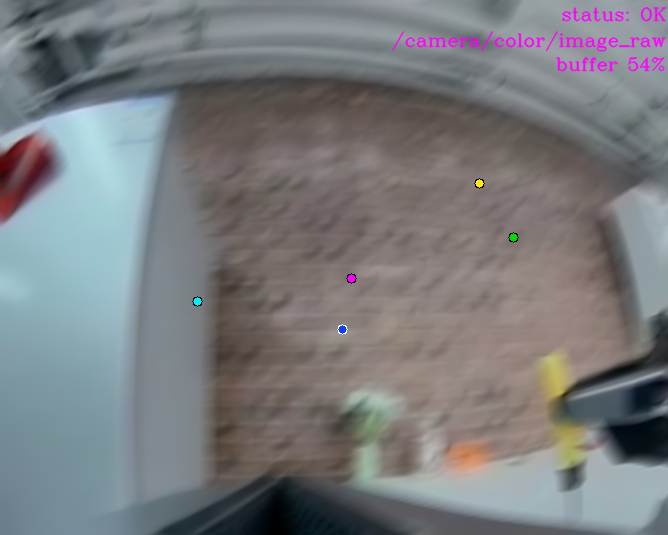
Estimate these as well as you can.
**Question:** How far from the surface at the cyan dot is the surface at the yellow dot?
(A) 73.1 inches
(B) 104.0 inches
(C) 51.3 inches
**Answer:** (C)

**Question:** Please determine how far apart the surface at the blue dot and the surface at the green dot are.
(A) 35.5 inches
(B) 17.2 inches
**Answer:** (A)

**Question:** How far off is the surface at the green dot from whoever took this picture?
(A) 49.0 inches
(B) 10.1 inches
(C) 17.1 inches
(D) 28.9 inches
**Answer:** (A)

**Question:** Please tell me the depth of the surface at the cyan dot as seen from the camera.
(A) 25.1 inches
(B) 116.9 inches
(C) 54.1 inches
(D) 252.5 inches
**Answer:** (A)

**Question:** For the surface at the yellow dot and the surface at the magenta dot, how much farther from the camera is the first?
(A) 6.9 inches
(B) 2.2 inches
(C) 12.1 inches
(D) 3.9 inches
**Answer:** (C)

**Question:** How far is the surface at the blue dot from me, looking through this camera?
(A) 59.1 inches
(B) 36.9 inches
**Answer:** (B)

